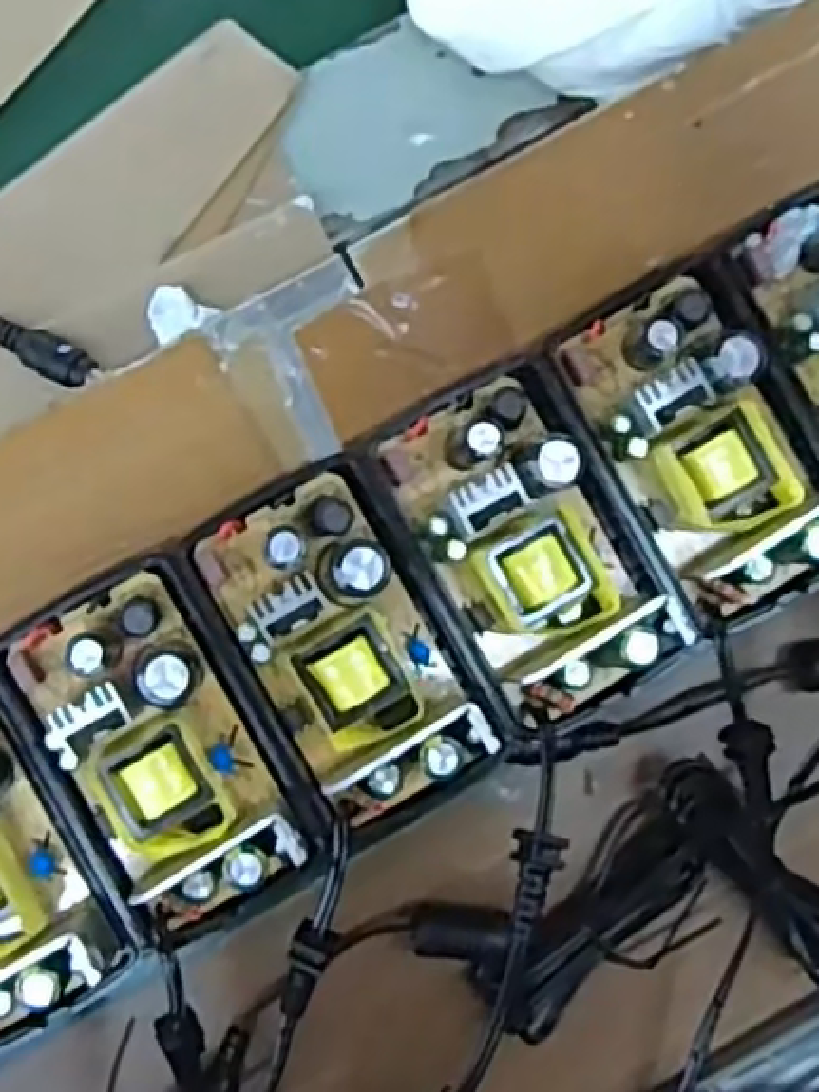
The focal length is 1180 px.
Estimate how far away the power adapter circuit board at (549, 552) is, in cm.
26.9
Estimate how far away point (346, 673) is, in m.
0.257
